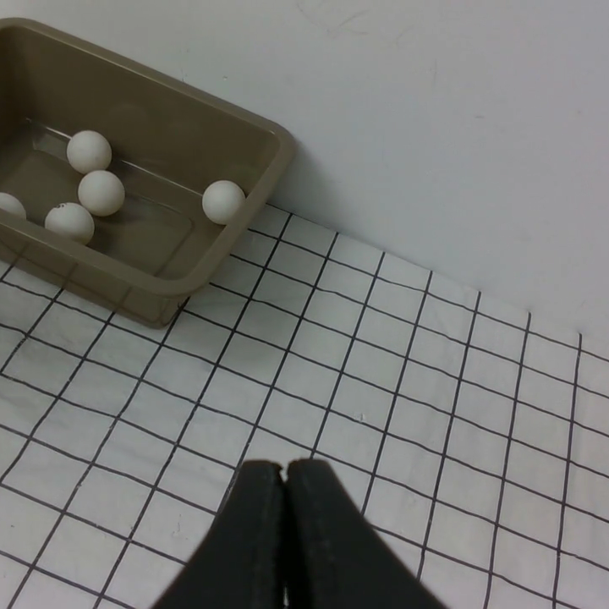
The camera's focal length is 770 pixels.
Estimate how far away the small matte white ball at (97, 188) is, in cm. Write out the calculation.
True size ~ 3.9 cm
Endpoints: (85, 176), (118, 209)
Size in the image = sqrt((118 - 85)**2 + (209 - 176)**2) = 47 px
Depth = focal length * true size / size in the image = 770 * 3.9 / 47 = 63.9 cm
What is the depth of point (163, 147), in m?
0.719
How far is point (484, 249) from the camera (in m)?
0.681
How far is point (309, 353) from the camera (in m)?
0.637
